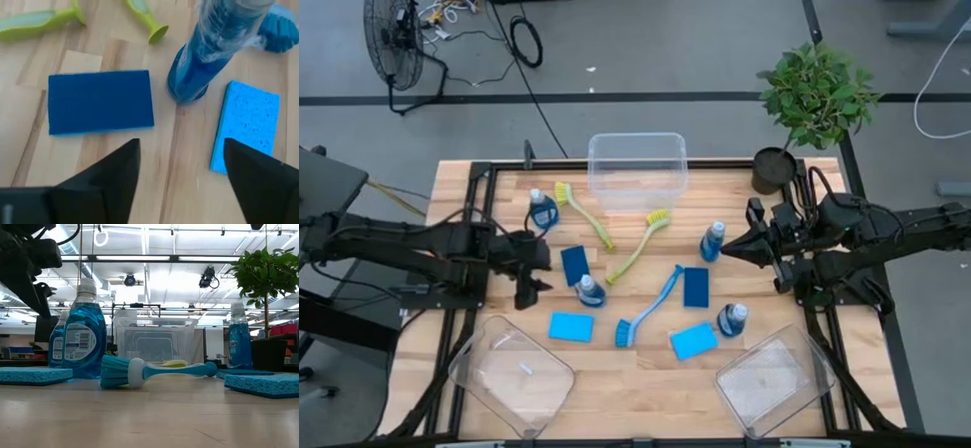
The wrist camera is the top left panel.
Would a 100 millimetres slot accommodate the dark blue flat rectangular sponge near [100, 100] widthwise? True or false? true
Let me check the distance from the dark blue flat rectangular sponge near [100, 100] to the light blue flat sponge near [246, 125]. No need to be exact. approx. 159 millimetres
How long would the dark blue flat rectangular sponge near [100, 100] be if I held it up to a ruler? No need to be exact. approx. 104 millimetres
How far back from the lens is the light blue flat sponge near [246, 125]? No need to be exact. approx. 221 millimetres
